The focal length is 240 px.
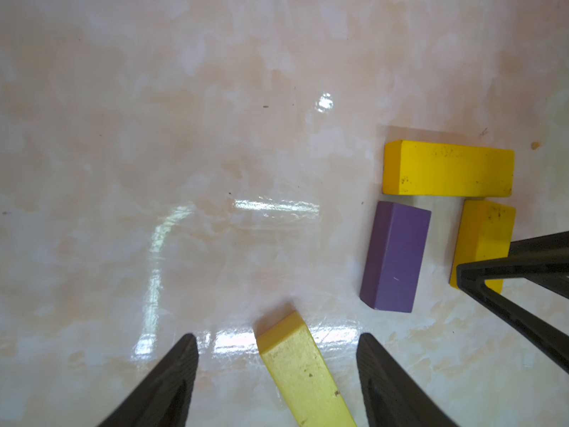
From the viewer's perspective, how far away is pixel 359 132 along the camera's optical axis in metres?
0.14

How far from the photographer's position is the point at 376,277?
0.471ft

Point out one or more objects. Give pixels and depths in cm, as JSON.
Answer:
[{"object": "long pale-yellow block", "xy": [301, 369], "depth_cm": 13.2}]

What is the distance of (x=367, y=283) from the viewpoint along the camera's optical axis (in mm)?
150

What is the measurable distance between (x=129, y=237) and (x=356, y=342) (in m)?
0.15

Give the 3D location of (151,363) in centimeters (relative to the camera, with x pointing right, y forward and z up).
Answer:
(-7.0, 12.4, -7.3)

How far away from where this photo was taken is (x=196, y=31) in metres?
0.12

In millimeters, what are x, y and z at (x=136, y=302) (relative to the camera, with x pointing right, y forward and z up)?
(-75, 120, -42)

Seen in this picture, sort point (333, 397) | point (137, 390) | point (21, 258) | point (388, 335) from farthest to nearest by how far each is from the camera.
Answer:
point (388, 335) → point (333, 397) → point (21, 258) → point (137, 390)

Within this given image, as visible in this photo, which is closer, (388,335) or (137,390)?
(137,390)

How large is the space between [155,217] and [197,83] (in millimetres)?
67

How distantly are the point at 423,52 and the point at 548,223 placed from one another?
0.17m

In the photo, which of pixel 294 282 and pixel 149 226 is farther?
pixel 294 282

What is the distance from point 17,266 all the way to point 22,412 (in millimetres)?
65

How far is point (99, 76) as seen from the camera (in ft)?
0.35

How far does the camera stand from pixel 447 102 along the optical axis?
16.0cm

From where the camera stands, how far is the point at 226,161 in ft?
0.41

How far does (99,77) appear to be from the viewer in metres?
0.11
